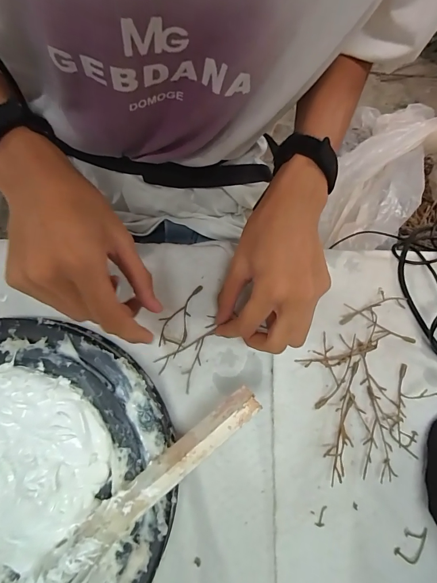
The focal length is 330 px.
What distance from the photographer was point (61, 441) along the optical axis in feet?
0.847

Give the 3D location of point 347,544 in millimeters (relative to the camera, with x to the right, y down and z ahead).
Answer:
(117, 230, 300)

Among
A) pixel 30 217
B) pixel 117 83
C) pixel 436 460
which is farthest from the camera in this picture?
pixel 436 460

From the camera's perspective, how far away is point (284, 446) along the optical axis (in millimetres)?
311

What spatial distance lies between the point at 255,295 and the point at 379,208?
0.495 metres

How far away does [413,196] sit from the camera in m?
0.640

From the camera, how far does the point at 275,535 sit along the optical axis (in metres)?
0.298

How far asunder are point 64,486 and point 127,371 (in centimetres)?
9.6

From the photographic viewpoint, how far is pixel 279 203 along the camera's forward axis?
27.9cm

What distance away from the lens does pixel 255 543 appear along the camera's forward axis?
0.296m

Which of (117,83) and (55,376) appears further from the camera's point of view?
(55,376)

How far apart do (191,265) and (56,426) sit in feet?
0.628

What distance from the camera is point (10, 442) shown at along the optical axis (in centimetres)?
26.1

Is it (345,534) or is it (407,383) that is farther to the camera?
(407,383)

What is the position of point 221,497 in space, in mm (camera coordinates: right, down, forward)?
(3, 189, 302)

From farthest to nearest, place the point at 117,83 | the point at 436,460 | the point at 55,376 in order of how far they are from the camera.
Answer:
1. the point at 436,460
2. the point at 55,376
3. the point at 117,83

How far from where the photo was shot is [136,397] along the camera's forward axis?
279 mm

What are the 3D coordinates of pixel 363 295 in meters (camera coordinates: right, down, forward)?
(0.158, 0.004, 0.362)

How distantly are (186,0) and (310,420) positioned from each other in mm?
341

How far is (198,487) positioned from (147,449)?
69mm

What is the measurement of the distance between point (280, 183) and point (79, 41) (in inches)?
6.95

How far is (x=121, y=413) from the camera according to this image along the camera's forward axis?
0.274 meters

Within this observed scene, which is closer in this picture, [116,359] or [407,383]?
[116,359]
